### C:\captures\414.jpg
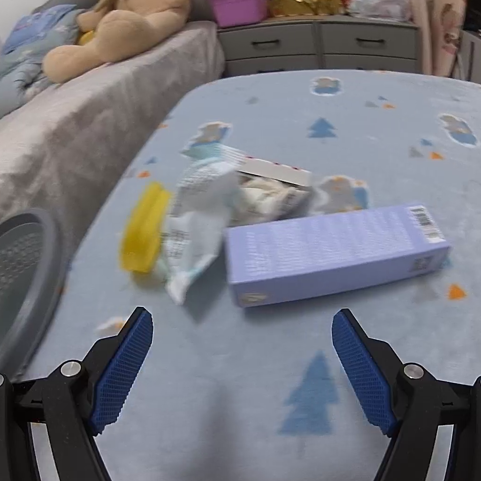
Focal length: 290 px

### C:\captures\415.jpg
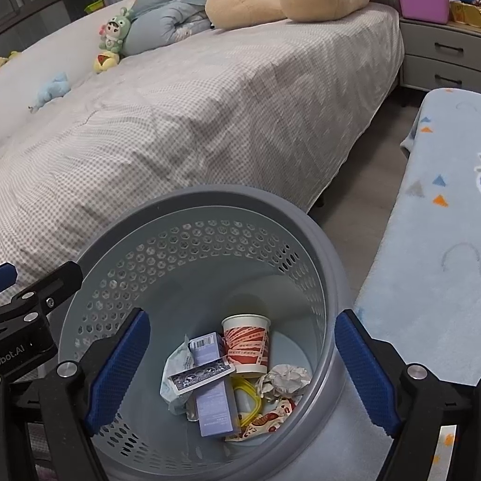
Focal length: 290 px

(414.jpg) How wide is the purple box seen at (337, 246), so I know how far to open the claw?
Around 0.052 metres across.

